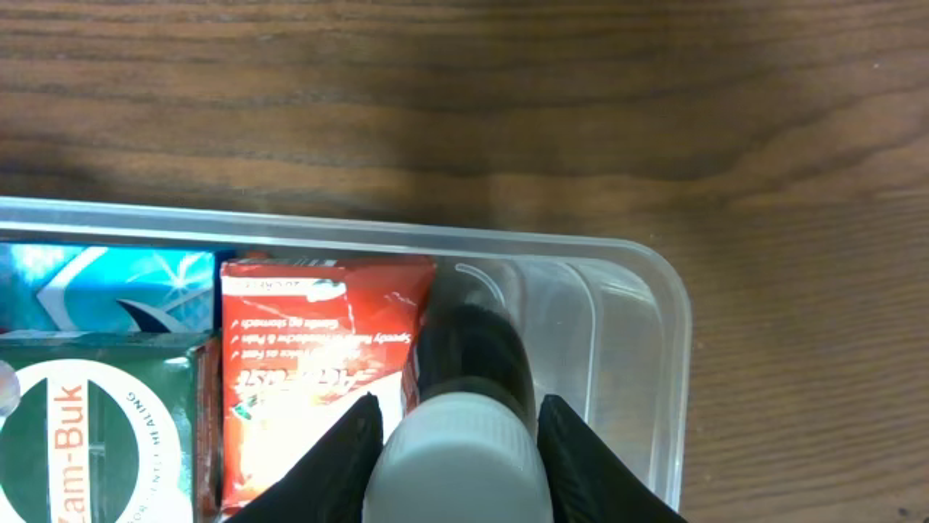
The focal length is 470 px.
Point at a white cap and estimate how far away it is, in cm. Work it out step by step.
Location: (459, 469)
Opposite edges: (381, 457), (539, 457)
Apparent size = 539 - 381 = 158 px
True size ≈ 2.5 cm
Depth = focal length · true size / apparent size = 470 · 2.5 / 158 = 7.4 cm
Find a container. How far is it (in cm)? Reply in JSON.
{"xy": [588, 291], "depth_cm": 20.7}
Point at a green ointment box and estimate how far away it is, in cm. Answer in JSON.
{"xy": [111, 429], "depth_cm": 12.5}
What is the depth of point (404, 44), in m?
0.188
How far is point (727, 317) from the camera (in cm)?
21.7
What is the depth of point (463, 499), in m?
0.072
